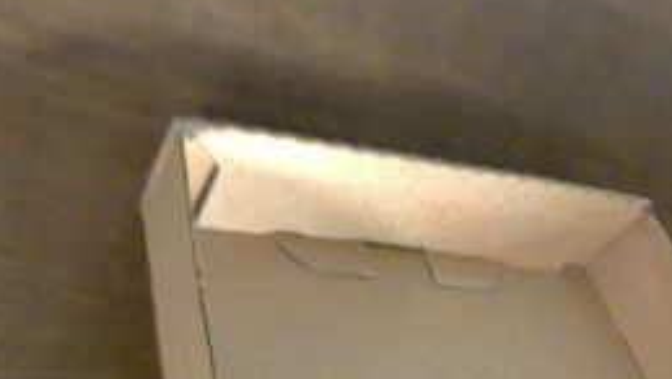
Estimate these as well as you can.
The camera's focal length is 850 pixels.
> Give the depth of point (361, 317) relative to the camera. No need to be exact. Tell me briefly.
290mm, roughly.
> Find which of point (146, 325) and point (561, 271) lies farther from the camera. Tell me briefly.
Point (561, 271) is deeper.
> How far is point (367, 258) from me, looking through this camera? No need to be exact. Tell me briefly.
Close to 310mm.
> Say the depth of point (180, 58). No need to be exact. Tell me briefly.
Depth: 292mm.
> Distance from point (361, 317) to point (367, 258)? No need to be exact. Tell me briefly.
Roughly 28mm.
> Camera distance of point (146, 341)? No need to be exact. Tell me briefly.
Depth: 287mm.
> What distance separates point (125, 190) from the camera? No need to be exact. Tell me briefly.
It's about 283mm away.
